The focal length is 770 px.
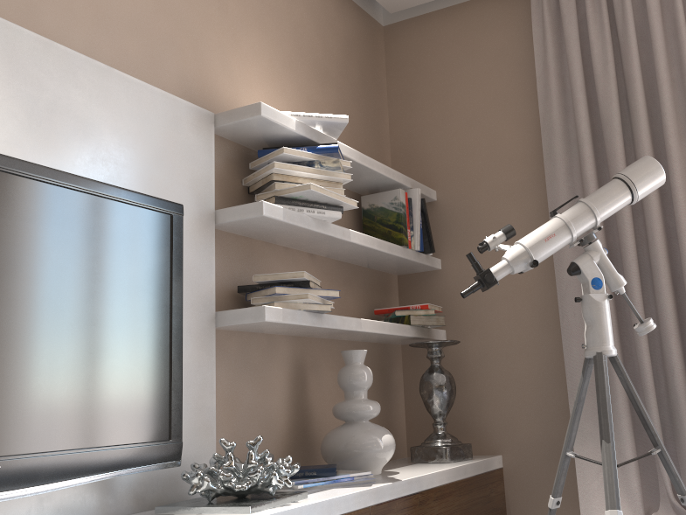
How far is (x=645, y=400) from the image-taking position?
279 centimetres

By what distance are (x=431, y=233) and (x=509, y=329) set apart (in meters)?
0.54

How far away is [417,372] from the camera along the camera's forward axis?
3507mm

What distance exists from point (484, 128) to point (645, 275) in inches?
40.0

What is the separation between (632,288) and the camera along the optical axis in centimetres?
287

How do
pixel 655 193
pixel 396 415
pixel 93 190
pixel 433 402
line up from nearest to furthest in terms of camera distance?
1. pixel 93 190
2. pixel 655 193
3. pixel 433 402
4. pixel 396 415

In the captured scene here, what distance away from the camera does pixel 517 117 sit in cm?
342

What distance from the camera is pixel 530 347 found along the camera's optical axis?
3.24m

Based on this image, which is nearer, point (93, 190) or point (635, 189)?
point (93, 190)

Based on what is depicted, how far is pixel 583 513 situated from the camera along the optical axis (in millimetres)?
2840

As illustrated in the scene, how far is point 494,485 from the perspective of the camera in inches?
123

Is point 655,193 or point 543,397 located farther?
point 543,397

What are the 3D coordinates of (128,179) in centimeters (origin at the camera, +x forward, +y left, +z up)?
(220, 60, 22)

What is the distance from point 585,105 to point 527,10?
63 cm

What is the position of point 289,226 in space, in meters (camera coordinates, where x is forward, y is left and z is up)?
(2.56, 0.17, 0.10)

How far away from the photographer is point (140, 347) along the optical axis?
1966 millimetres

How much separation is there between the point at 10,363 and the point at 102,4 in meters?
1.12

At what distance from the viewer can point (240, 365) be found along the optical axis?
2574 mm

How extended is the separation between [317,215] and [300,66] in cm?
82

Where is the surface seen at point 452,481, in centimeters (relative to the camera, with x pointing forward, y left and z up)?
(279, -40, -81)

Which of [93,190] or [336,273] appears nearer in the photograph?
[93,190]

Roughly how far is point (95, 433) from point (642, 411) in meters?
1.60

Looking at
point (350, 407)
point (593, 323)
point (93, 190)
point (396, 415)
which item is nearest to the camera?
point (93, 190)
